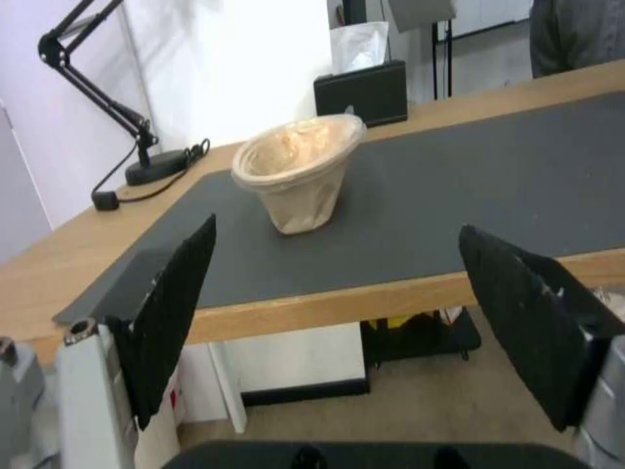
proximity winner the spot at (124, 296) vs the tan pulp bowl at (299, 170) = The spot at (124, 296).
Distance (the spot at (129, 232), the spot at (331, 428)) = 893 mm.
the spot at (296, 386) camera range = 1212 mm.
the spot at (564, 363) depth estimate = 76 mm.
